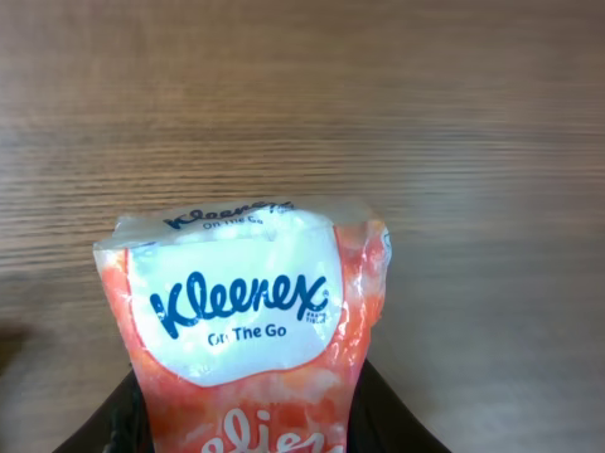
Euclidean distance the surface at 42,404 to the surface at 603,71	33.6 centimetres
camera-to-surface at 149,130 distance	17.4 centimetres
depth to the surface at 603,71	24.0 centimetres
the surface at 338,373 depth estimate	7.4 centimetres
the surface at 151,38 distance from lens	17.0 centimetres
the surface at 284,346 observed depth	7.1 centimetres
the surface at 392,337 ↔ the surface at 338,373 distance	15.9 centimetres
